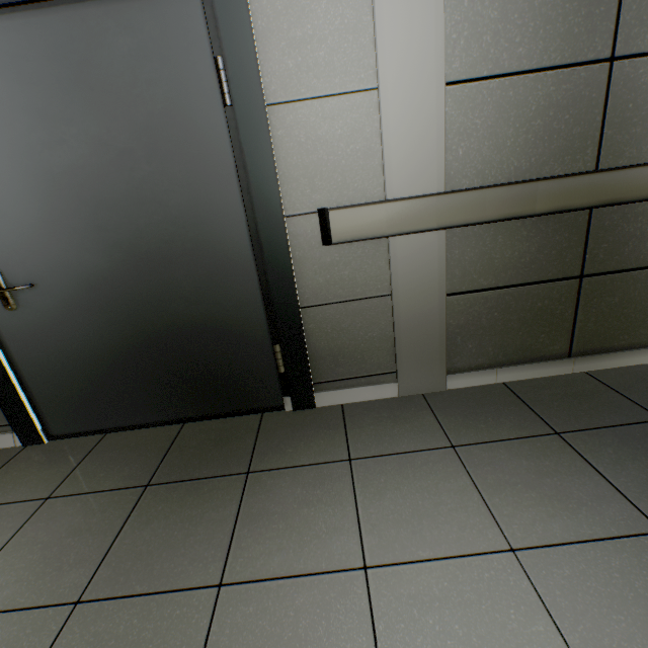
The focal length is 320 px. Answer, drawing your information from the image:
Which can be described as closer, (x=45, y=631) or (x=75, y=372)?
(x=45, y=631)

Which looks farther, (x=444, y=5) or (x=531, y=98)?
(x=531, y=98)

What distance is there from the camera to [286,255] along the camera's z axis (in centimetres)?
169

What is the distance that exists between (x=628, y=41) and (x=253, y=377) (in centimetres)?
243

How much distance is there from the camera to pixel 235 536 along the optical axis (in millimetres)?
1274

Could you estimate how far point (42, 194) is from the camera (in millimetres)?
1566

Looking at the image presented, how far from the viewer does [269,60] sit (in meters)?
1.43

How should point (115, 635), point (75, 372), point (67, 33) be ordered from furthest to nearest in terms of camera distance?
point (75, 372) > point (67, 33) > point (115, 635)

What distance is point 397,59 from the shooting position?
142 cm

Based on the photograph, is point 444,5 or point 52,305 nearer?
point 444,5

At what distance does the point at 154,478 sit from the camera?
1629 millimetres

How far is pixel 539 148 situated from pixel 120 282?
2.23 metres

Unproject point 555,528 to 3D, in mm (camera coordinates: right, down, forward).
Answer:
(814, 718, 1141)

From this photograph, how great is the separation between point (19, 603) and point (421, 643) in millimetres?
1370

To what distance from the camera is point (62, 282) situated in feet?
5.62

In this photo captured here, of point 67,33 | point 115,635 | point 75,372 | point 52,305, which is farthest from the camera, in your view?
point 75,372

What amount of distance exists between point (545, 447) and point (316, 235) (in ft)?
4.86

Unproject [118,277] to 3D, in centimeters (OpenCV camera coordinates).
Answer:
(-108, -24, 171)

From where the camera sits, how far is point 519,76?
1.48 m

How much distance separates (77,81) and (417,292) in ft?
6.10

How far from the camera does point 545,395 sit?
6.00 ft

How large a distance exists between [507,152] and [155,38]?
1.67m

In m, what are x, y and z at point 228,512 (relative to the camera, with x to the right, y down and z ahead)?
(-0.41, 0.80, 1.38)
